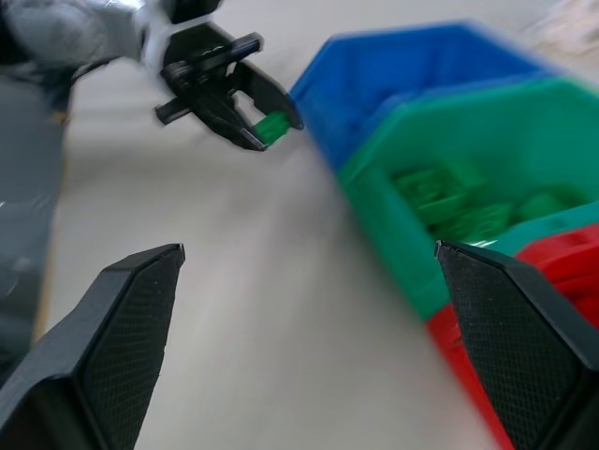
The point at x=359, y=107 sits 358 mm from the camera.
The straight-line distance between the point at x=124, y=432 and the point at x=74, y=279 is 226 mm.
Seen from the camera, the point at x=443, y=231 lies at a depth of 248 mm.
From the lens, the point at x=74, y=279 is about 255 mm away.
Between the point at x=321, y=112 and the point at x=124, y=432, the more distant from the lens is the point at x=321, y=112.
The direct distance between the point at x=321, y=112 and the point at x=359, y=107 works out to 56 mm.
From the look of it, the point at x=110, y=283 is 70 mm from the camera.
